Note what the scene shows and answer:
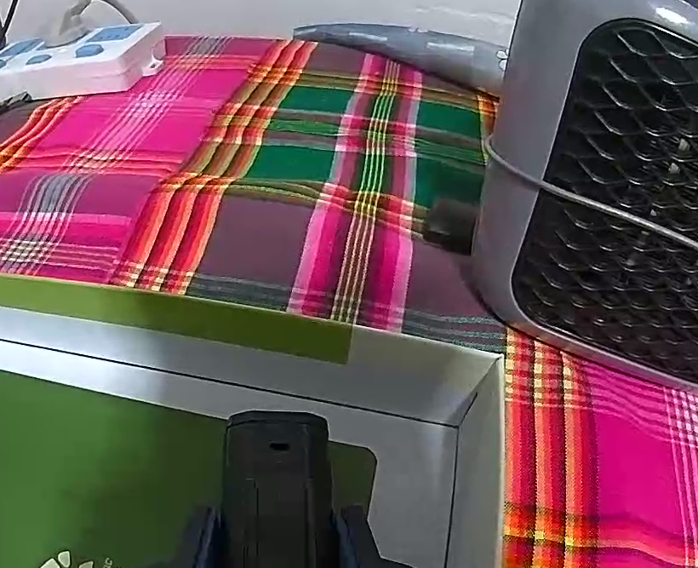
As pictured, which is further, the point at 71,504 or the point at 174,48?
the point at 174,48

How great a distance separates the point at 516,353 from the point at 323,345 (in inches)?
2.89

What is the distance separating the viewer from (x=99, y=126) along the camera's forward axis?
262 millimetres

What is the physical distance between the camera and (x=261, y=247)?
18.9 centimetres

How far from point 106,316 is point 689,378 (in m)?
0.182

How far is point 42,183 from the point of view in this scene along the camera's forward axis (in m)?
0.211

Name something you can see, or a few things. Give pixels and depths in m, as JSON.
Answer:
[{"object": "grey heater", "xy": [674, 159], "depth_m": 0.111}, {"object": "silver inner wall", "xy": [187, 364], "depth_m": 0.142}]

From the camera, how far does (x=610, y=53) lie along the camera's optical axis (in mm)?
103

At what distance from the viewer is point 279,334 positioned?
0.128 metres

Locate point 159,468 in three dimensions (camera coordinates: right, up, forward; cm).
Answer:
(-5.0, -4.8, 12.6)

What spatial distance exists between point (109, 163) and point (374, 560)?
22.0 centimetres

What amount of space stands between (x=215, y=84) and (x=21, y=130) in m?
0.121

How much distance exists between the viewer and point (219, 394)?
0.143 metres

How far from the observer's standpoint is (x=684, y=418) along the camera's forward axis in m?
0.160

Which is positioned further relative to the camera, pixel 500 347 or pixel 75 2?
pixel 75 2

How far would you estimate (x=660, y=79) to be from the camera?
3.97 inches

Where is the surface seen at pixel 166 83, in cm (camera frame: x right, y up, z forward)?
(-10.9, 13.1, 30.2)
